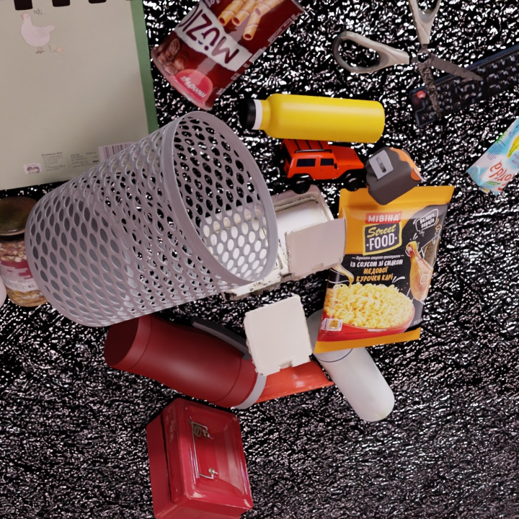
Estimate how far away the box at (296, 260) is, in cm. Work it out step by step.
Edge pixels: (319, 190), (259, 370)
Actual span across the view ≈ 19.3 cm
Span in the image = sqrt((319 - 259)^2 + (370 - 190)^2) = 190 px
Focal length ≈ 660 px
Depth = focal length * actual span / span in the image = 660 * 19.3 / 190 = 67.0 cm
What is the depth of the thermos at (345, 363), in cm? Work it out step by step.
Edge pixels: (311, 314), (387, 416)
Actual span across the view ≈ 18.3 cm
Span in the image = sqrt((387 - 311)^2 + (416 - 314)^2) = 127 px
Depth = focal length * actual span / span in the image = 660 * 18.3 / 127 = 95.1 cm
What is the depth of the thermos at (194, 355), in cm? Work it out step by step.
Edge pixels: (108, 329), (264, 386)
Actual span across the view ≈ 20.8 cm
Span in the image = sqrt((264 - 108)^2 + (386 - 329)^2) = 166 px
Depth = focal length * actual span / span in the image = 660 * 20.8 / 166 = 82.7 cm
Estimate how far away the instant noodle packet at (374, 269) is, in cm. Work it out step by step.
Edge pixels: (453, 187), (315, 352)
Actual span across the view ≈ 26.8 cm
Span in the image = sqrt((453 - 315)^2 + (352 - 187)^2) = 215 px
Depth = focal length * actual span / span in the image = 660 * 26.8 / 215 = 82.3 cm
